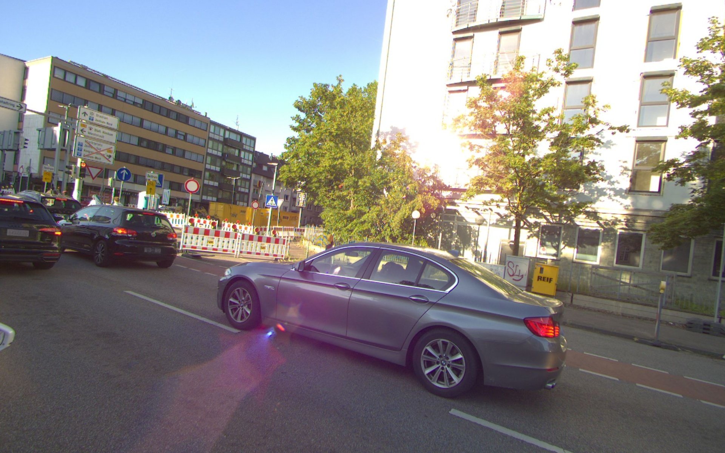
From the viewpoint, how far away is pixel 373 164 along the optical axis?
18468 millimetres

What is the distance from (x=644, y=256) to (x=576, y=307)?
6.46 metres

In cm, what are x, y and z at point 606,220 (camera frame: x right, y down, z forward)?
(1089, -69, 1671)

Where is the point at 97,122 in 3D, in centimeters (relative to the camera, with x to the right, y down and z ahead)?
(-1452, -602, 2033)

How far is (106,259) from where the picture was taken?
8.76m

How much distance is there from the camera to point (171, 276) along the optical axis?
29.6 ft

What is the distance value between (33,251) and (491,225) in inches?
694

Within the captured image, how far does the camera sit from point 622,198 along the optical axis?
54.3 feet

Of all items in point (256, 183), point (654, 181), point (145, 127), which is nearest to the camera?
point (654, 181)

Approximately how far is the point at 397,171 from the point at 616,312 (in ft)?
33.6

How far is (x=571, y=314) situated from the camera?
37.1ft

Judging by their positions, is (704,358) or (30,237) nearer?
(30,237)

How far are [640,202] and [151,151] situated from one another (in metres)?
64.2

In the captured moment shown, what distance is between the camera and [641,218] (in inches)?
636

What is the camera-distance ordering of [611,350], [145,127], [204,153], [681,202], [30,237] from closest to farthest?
1. [30,237]
2. [611,350]
3. [681,202]
4. [145,127]
5. [204,153]

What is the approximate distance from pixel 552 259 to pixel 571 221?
1884mm

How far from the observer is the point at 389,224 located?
57.6ft

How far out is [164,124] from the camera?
60881 millimetres

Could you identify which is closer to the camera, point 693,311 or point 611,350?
point 611,350

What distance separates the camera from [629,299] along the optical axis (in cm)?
1299

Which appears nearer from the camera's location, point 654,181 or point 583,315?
point 583,315

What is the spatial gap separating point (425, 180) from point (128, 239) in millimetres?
13059

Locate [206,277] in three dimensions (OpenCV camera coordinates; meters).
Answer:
(-4.09, 1.01, 9.68)
